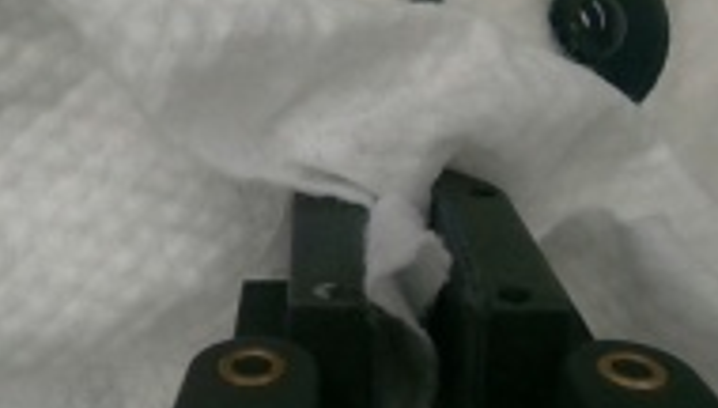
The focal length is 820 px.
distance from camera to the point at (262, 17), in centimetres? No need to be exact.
Roughly 7 cm.
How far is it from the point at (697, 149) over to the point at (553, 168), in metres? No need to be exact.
Roughly 0.03 m.
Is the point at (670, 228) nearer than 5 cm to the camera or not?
No.
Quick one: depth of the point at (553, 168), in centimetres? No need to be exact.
Roughly 9 cm.
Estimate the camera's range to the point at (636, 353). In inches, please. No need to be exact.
Roughly 3 in.
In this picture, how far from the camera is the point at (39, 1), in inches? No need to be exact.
Roughly 3 in.
